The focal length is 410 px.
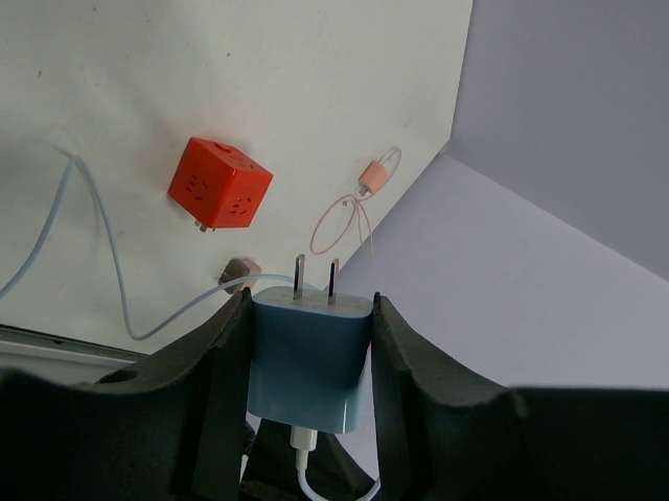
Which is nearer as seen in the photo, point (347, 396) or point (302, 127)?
point (347, 396)

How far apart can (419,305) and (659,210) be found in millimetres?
471

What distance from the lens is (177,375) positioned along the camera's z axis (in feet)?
0.242

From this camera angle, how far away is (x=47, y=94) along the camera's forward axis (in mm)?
250

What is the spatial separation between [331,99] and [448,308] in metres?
0.576

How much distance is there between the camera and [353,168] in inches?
25.65

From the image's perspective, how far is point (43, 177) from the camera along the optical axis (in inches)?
10.94

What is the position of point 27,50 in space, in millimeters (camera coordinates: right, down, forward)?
(-173, -115, 229)

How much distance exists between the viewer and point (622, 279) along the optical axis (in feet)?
2.825

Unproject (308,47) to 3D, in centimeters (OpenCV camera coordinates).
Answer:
(-2.4, -20.6, 40.7)

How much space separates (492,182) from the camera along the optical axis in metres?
0.985

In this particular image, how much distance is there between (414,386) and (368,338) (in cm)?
6.9

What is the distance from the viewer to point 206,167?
0.349 m

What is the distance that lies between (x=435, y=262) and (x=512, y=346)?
241 mm

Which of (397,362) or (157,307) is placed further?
(157,307)

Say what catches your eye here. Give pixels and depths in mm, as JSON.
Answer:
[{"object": "plug", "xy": [308, 365], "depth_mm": 135}]

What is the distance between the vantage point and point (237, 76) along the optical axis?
358 millimetres

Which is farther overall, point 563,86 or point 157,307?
point 563,86
